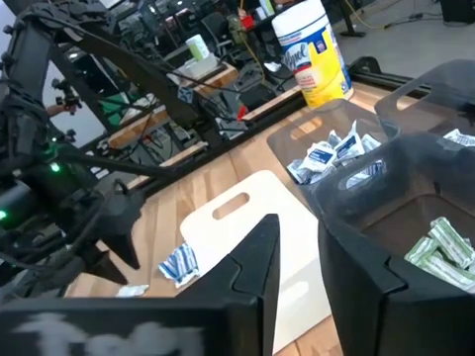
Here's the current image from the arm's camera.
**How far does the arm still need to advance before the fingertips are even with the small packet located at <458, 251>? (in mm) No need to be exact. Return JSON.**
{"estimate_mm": 152}

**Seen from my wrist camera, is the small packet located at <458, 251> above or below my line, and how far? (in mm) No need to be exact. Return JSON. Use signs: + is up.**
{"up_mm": -109}

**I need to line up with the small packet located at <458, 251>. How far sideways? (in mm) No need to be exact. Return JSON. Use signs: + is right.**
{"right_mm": 156}

